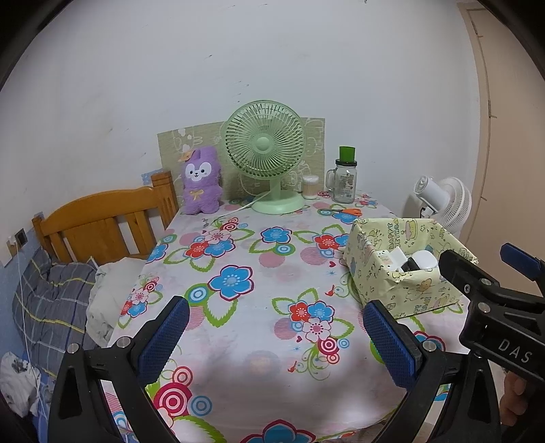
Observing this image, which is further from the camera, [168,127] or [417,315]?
[168,127]

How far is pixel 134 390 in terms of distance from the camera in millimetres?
41

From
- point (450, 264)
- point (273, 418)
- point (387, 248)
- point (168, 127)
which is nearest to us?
point (450, 264)

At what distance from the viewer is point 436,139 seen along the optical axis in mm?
709

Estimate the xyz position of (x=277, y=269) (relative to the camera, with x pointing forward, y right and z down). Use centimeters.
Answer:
(39.8, 0.4, 5.9)

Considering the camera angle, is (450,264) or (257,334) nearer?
(450,264)

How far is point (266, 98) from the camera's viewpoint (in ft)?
1.94

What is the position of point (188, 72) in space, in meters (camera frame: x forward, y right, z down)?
(0.496, -0.290, -0.557)

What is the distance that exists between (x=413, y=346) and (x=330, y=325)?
0.757 feet

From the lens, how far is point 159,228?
74.6cm

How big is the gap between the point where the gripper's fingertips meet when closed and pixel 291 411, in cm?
16.4

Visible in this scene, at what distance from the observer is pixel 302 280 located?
365 millimetres

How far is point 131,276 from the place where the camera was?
1.567ft

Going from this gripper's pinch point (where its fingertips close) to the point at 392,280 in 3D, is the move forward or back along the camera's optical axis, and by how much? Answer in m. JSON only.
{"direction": "forward", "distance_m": 0.084}

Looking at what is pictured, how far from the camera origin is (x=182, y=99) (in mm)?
543

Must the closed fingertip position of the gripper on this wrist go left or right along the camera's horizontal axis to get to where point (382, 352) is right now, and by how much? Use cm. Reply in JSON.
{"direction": "right", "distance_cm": 5.1}

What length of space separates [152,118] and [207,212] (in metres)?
0.41

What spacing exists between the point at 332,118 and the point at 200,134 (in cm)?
47.0

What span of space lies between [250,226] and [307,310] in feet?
1.00

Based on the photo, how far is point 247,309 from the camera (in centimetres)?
31.4

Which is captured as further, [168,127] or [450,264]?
[168,127]

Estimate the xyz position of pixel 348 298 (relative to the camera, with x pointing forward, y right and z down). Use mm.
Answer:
(320, 121, 98)

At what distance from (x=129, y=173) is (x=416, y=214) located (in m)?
1.32

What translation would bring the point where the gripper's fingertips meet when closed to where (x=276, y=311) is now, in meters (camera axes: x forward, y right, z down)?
(0.176, 0.003, 0.078)

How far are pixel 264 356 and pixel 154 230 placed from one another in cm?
71.7

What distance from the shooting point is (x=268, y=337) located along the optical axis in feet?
0.88

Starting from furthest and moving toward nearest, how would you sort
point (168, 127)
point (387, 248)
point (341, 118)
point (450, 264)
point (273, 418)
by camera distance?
1. point (341, 118)
2. point (168, 127)
3. point (387, 248)
4. point (273, 418)
5. point (450, 264)
